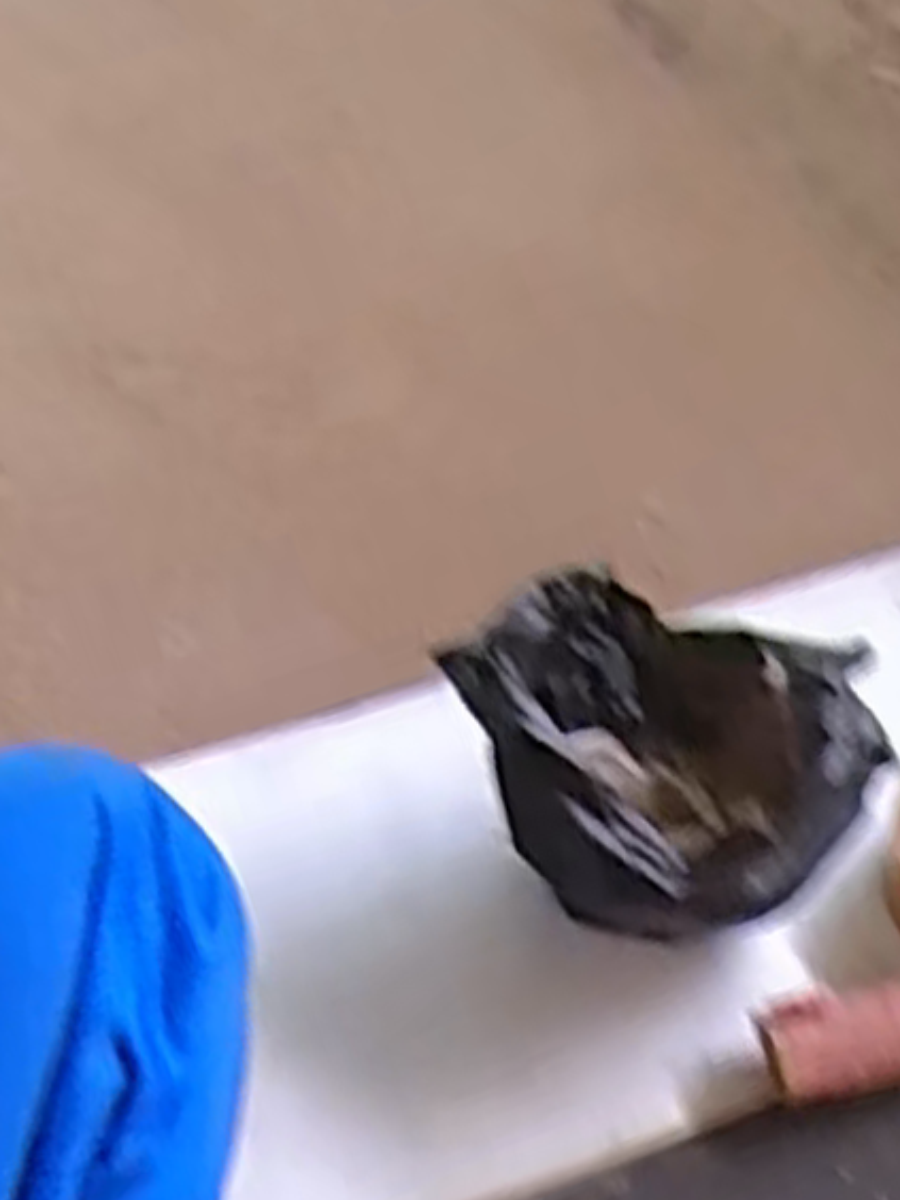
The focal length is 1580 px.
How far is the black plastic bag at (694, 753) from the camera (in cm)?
68.7
